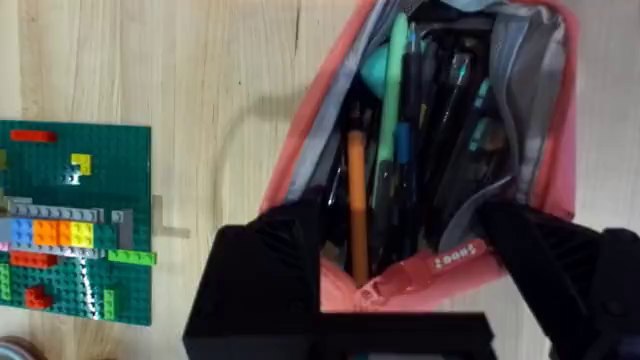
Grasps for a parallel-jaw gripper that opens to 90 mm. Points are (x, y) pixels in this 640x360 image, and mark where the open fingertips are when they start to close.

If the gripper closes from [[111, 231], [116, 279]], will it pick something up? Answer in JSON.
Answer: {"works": false, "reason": "misses"}

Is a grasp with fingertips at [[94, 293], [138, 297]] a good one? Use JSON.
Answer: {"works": true}

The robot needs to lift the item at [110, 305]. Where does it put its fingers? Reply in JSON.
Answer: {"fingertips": [[99, 298], [133, 303]]}

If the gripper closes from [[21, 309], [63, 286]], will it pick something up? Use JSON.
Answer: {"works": true}

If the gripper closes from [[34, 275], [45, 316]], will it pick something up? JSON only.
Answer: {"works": true}

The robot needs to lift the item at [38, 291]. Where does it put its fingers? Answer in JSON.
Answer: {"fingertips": [[23, 298], [61, 294]]}

